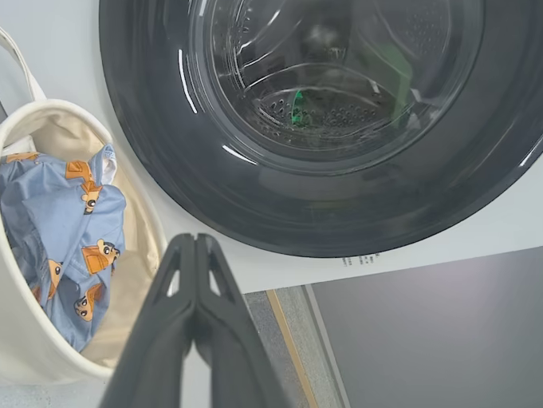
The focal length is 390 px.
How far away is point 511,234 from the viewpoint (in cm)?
49.1

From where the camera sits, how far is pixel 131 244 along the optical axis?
1.796 ft

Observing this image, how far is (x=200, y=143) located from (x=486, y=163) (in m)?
0.314

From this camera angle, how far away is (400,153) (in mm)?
465

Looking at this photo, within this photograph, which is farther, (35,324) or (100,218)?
(100,218)

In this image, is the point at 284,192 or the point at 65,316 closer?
the point at 65,316

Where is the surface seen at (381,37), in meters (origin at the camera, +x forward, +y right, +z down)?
(0.458, 0.122, -0.184)

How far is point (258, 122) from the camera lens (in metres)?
0.511

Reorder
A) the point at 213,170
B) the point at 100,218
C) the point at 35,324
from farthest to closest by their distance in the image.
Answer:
the point at 213,170 → the point at 100,218 → the point at 35,324

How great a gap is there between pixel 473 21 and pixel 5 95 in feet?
1.981

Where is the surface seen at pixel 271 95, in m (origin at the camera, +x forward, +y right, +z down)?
(0.505, 0.000, -0.137)

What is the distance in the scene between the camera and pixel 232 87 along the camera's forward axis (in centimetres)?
50.2

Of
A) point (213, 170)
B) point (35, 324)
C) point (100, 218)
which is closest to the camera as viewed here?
point (35, 324)

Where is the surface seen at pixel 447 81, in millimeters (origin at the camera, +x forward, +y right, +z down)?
(444, 184, -129)

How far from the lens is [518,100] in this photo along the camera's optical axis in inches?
16.36

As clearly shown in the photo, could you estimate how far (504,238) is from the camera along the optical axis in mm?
495

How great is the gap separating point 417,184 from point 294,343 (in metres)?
1.133

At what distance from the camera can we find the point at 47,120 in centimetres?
43.2

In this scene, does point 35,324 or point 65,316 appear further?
point 65,316

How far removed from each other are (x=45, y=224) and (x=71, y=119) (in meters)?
0.158

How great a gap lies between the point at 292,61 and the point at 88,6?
0.862ft

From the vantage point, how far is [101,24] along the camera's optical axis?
434 millimetres

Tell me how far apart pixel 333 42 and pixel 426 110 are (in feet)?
0.425
